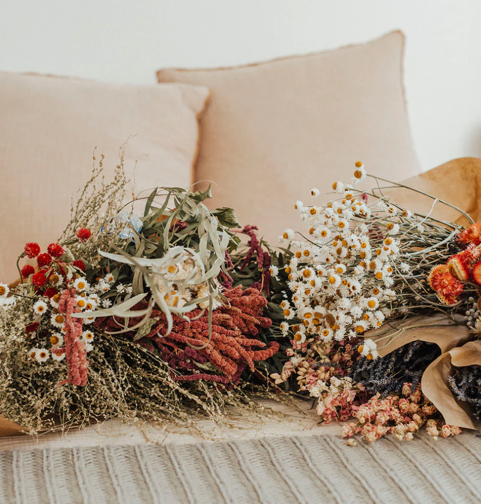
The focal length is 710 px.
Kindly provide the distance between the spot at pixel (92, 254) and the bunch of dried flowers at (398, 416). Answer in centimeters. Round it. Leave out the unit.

46

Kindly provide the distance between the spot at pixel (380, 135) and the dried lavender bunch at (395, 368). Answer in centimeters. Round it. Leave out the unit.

59

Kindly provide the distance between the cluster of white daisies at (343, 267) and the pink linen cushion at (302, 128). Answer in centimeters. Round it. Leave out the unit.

54

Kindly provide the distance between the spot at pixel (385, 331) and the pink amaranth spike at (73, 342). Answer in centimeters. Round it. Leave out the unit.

41

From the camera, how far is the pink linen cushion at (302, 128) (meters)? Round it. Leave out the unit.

1.41

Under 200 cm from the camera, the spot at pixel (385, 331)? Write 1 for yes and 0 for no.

1

